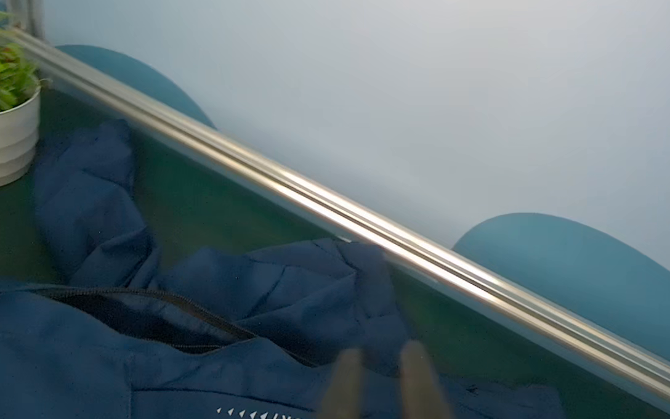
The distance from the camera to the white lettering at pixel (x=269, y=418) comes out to 387 millimetres.
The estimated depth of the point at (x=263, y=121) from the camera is 632 millimetres.
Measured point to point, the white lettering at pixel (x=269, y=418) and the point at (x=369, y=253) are 228 millimetres apart.
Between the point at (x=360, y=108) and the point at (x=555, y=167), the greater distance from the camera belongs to the point at (x=360, y=108).
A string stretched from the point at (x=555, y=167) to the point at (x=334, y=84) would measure 294 millimetres.
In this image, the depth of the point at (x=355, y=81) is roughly 526 millimetres.
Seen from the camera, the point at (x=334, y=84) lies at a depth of 543 millimetres.
